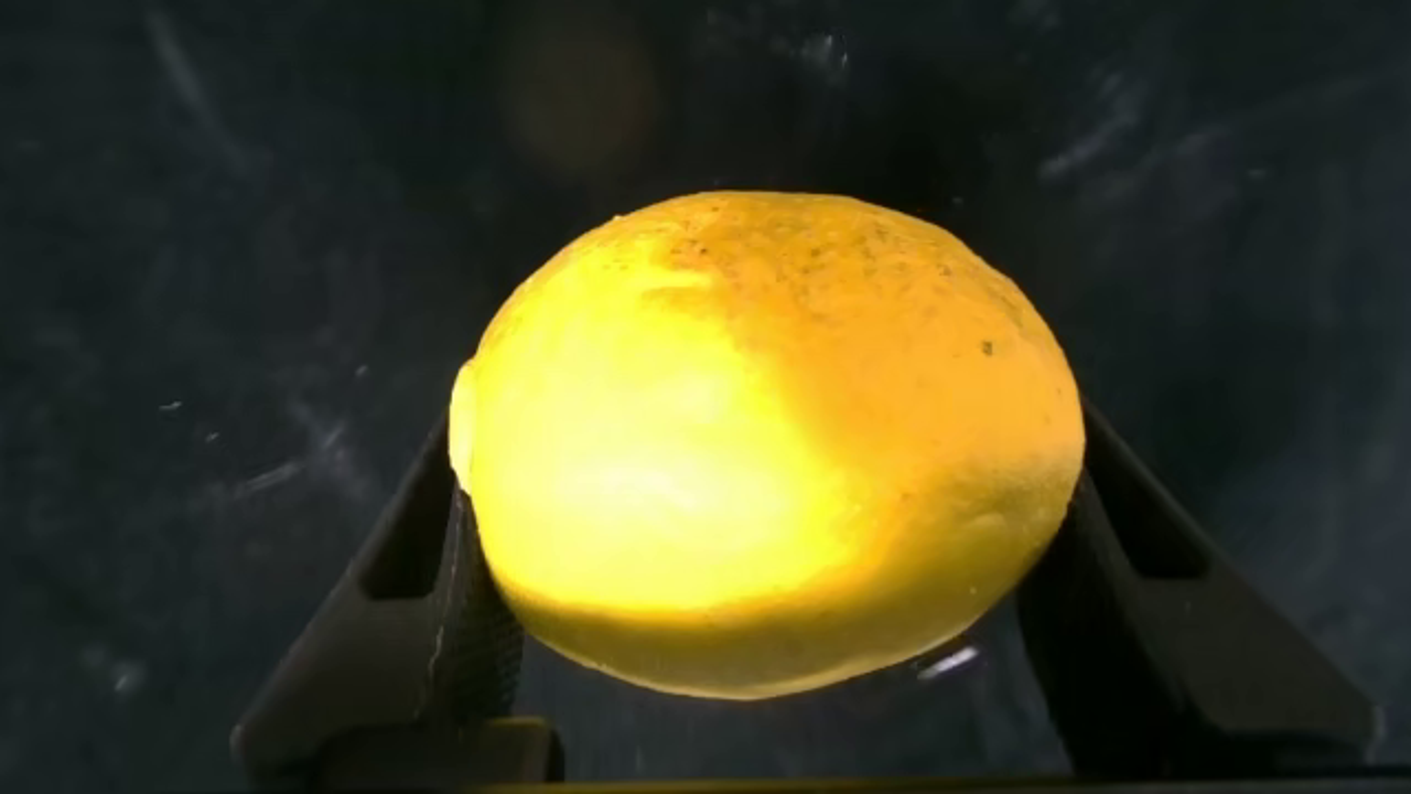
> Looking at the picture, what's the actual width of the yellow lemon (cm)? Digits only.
6.8
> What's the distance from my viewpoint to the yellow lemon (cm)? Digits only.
6.5
